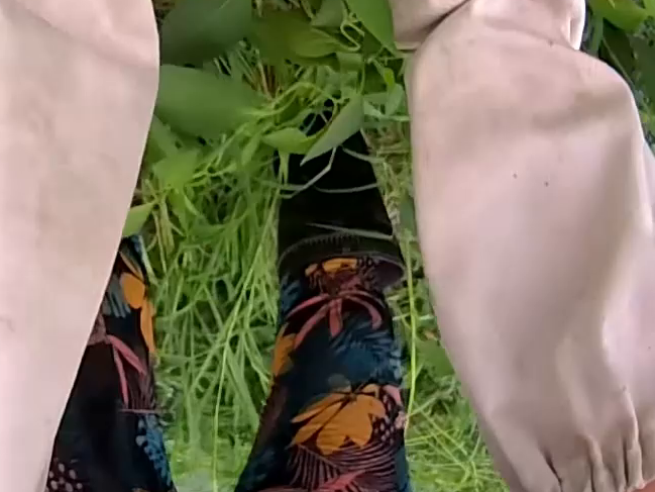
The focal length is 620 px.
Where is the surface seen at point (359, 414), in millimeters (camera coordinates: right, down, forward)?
(34, 156, 568)

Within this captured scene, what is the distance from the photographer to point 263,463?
22.22 inches

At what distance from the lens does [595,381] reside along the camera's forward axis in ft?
0.727

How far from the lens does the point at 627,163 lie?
234 millimetres

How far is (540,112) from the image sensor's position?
25.8 cm

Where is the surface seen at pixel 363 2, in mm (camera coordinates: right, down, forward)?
(20, -105, 259)

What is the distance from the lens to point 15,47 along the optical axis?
0.556 feet

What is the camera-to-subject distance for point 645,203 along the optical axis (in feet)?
0.757

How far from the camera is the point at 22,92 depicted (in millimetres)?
171

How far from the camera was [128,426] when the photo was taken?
18.45 inches

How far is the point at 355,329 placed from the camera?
608mm
